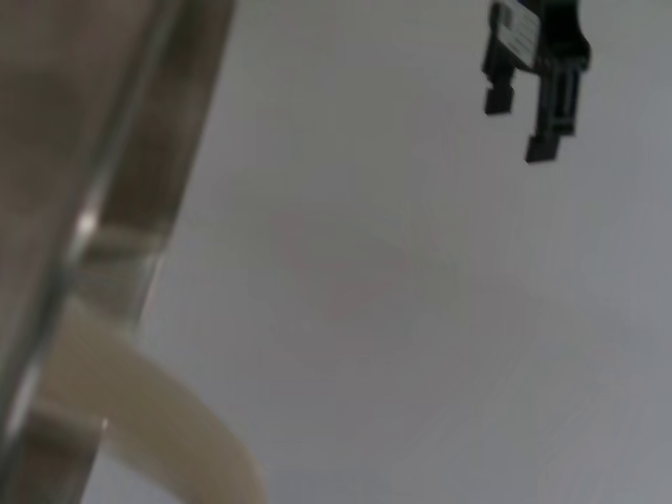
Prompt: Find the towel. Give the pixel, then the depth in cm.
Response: No towel in this image.

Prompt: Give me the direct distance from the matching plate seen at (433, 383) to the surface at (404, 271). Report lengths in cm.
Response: No matching plate in view.

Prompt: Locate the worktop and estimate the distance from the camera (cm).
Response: (399, 315), 53.4 cm

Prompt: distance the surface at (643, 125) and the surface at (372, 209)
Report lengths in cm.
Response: 26.1

